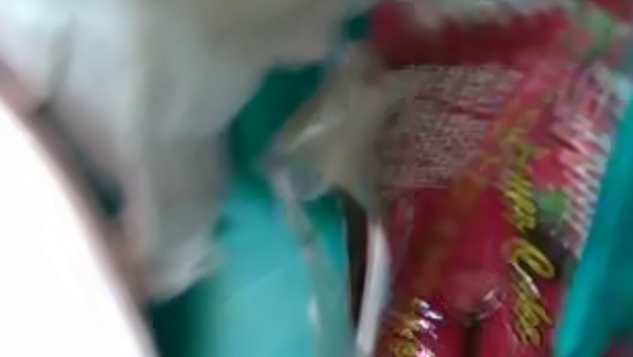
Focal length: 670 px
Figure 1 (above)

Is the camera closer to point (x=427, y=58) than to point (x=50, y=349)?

yes

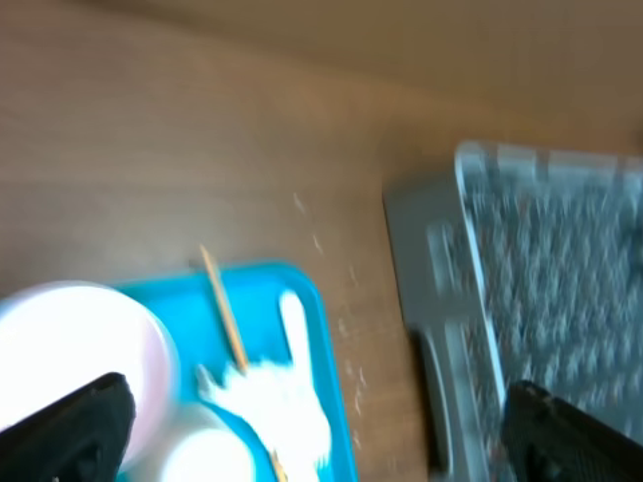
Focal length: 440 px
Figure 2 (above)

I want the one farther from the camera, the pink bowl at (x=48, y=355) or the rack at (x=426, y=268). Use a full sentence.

Between the pink bowl at (x=48, y=355) and the rack at (x=426, y=268), the object deeper in the scene is the rack.

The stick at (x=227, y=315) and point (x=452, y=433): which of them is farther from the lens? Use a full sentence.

Between the stick at (x=227, y=315) and point (x=452, y=433), the one lying at greater depth is point (x=452, y=433).

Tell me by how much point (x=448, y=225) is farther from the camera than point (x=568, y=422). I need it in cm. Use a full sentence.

The additional distance from the camera to point (x=448, y=225), beyond point (x=568, y=422), is 35.8 cm.

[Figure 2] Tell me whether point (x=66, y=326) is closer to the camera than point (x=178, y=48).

yes

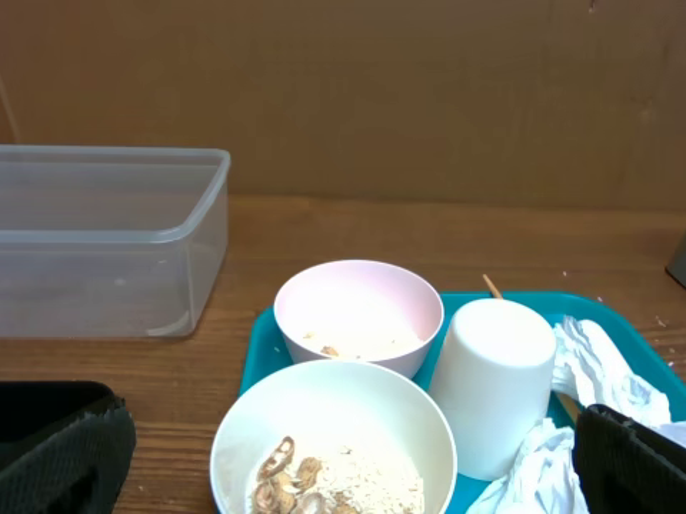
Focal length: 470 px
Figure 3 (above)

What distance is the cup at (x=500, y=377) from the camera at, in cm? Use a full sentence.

In camera coordinates, the cup at (x=500, y=377) has a depth of 23.1 cm.

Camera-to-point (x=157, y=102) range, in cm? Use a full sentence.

Point (x=157, y=102) sits 57.4 cm from the camera.

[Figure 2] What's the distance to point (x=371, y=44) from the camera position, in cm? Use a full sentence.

The distance between the lens and point (x=371, y=44) is 48.6 cm.

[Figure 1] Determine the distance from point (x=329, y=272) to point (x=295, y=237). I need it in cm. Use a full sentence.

The 3D distance between point (x=329, y=272) and point (x=295, y=237) comes to 0.9 cm.

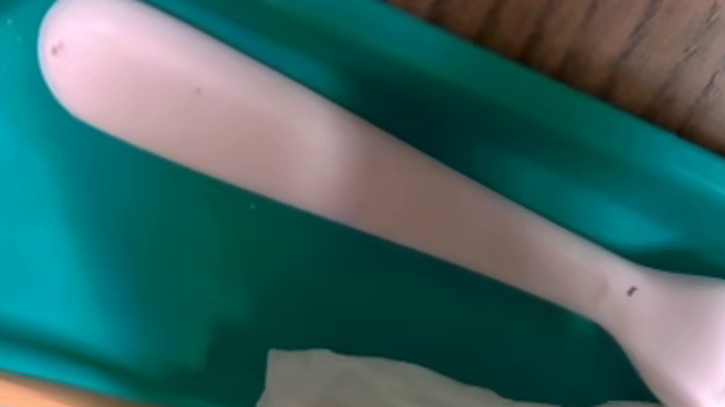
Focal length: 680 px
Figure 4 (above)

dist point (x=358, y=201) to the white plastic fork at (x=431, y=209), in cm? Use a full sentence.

In the real scene, point (x=358, y=201) and the white plastic fork at (x=431, y=209) are separated by 1.2 cm, point to point.

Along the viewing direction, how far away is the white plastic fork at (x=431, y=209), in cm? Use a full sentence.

The white plastic fork at (x=431, y=209) is at a depth of 10.9 cm.

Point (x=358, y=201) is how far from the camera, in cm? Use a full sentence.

The camera's distance to point (x=358, y=201) comes out to 11.0 cm.

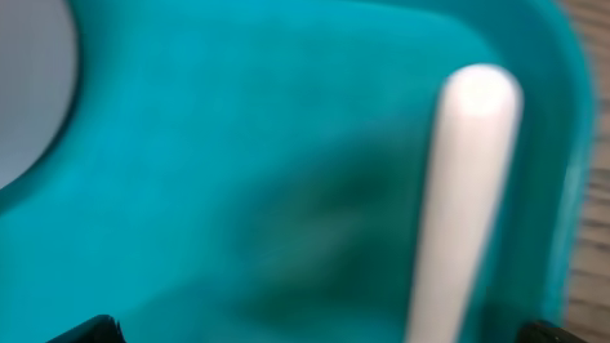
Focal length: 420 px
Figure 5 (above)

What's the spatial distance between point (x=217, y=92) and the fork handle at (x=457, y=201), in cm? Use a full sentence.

The 3D distance between point (x=217, y=92) and the fork handle at (x=457, y=201) comes to 8.5 cm.

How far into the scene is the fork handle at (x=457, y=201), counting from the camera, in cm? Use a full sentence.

From the viewpoint of this photo, the fork handle at (x=457, y=201) is 11.7 cm away.

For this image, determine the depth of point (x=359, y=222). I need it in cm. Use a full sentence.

The z-distance from the camera to point (x=359, y=222) is 12.9 cm.

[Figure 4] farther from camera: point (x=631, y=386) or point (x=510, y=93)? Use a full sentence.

In terms of distance to the camera, between point (x=631, y=386) and point (x=510, y=93) the larger belongs to point (x=631, y=386).

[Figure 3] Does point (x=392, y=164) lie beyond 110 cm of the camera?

no

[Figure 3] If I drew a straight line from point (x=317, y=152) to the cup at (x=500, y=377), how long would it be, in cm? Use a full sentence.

A straight line from point (x=317, y=152) to the cup at (x=500, y=377) would be 42.7 cm long.

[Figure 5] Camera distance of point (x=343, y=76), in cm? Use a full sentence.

From the lens, point (x=343, y=76) is about 13.4 cm away.

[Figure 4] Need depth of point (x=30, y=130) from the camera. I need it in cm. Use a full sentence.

The camera is separated from point (x=30, y=130) by 12.5 cm.

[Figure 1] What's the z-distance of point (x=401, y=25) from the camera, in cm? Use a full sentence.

The distance between the lens and point (x=401, y=25) is 10.1 cm.

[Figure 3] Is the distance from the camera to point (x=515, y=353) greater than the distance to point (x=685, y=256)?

no

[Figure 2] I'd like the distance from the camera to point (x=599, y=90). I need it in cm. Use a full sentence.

The camera sees point (x=599, y=90) at a depth of 66.1 cm.

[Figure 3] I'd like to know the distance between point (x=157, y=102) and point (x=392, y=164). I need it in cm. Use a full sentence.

The Euclidean distance from point (x=157, y=102) to point (x=392, y=164) measures 30.0 cm.

